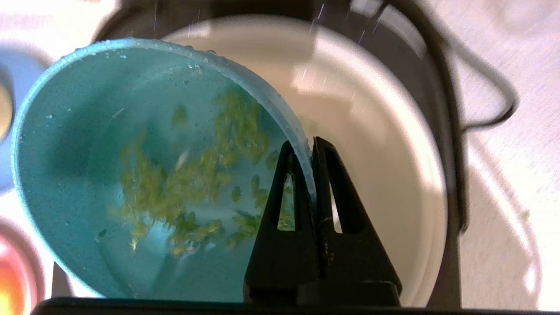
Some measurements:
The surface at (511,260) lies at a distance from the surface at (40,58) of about 580 mm.
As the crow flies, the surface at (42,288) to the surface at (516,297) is 524 mm.
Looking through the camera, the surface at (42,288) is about 320 mm away.
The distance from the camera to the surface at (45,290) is 322 mm.
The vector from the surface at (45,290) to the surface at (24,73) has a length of 255 mm.
